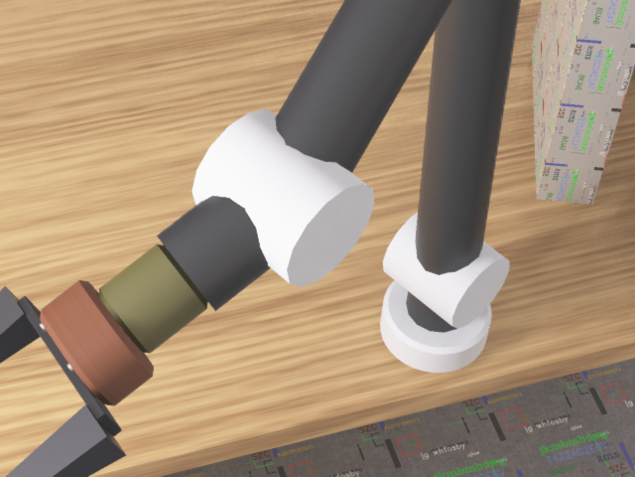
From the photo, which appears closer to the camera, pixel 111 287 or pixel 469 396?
pixel 111 287

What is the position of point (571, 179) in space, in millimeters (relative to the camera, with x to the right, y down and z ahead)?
(231, -54, 1454)

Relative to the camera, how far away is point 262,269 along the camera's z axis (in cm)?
89.7

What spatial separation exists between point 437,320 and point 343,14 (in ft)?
1.528

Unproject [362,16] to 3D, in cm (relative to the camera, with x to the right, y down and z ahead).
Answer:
(2.5, -12.5, 89.8)

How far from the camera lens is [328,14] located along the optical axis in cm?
161.8

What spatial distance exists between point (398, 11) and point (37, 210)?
623mm

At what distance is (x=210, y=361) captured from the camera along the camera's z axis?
1.344m

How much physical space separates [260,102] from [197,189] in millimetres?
640

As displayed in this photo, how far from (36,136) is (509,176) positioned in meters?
0.443

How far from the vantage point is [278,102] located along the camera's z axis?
1.537 meters

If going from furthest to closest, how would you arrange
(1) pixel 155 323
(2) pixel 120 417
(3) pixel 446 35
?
1. (2) pixel 120 417
2. (3) pixel 446 35
3. (1) pixel 155 323

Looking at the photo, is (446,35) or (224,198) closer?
(224,198)

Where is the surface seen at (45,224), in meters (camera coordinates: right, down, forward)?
(-0.243, -0.013, 1.426)

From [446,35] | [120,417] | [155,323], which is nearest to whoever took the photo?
[155,323]

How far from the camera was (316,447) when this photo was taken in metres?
2.122

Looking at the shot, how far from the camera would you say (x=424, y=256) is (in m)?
1.268

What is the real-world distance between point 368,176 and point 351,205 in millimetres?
597

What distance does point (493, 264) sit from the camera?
1273mm

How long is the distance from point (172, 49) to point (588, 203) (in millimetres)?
433

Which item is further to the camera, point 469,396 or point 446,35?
point 469,396

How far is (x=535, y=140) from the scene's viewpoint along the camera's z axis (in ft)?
4.985

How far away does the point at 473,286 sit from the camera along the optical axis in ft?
4.164
